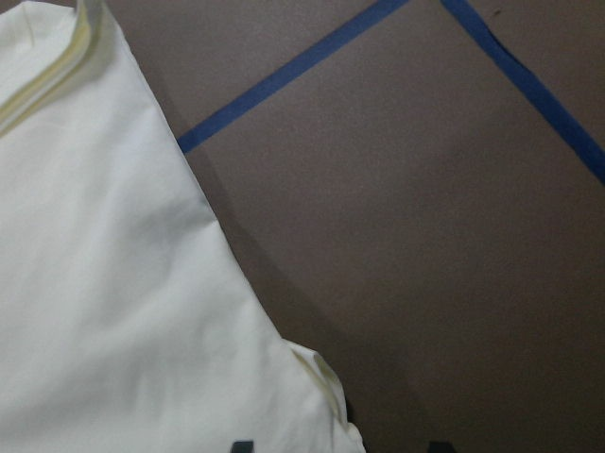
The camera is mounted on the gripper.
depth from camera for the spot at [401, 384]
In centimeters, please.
Around 18.7 centimeters
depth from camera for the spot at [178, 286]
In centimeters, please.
Around 20.8 centimeters
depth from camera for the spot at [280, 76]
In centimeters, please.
Around 22.8 centimeters
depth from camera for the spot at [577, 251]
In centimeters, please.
Around 18.6 centimeters
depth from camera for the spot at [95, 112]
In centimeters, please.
Around 24.0 centimeters
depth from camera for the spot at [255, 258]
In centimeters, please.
Around 21.1 centimeters
